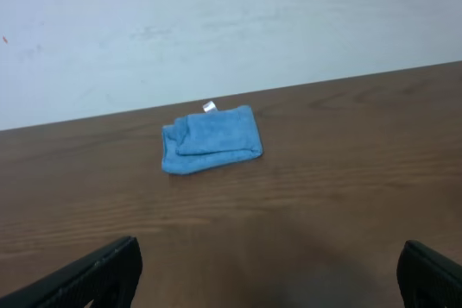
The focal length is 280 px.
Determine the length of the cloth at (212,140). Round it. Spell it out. Sixteen centimetres.
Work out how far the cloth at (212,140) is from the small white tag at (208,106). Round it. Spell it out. Ten centimetres.
